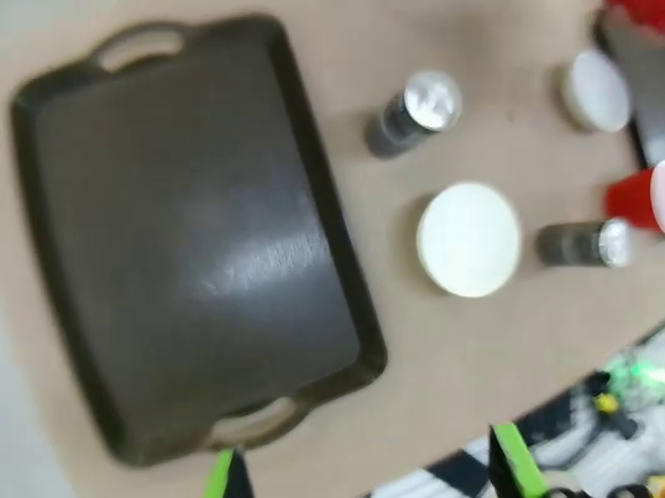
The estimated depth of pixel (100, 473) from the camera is 367 mm.
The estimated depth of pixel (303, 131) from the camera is 424 mm.
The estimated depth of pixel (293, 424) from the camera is 389 mm.
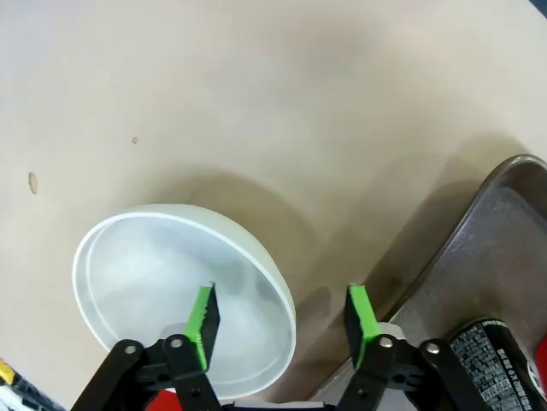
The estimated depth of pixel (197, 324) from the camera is 109 mm.
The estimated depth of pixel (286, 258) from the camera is 163 mm.
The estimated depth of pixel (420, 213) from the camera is 144 mm.
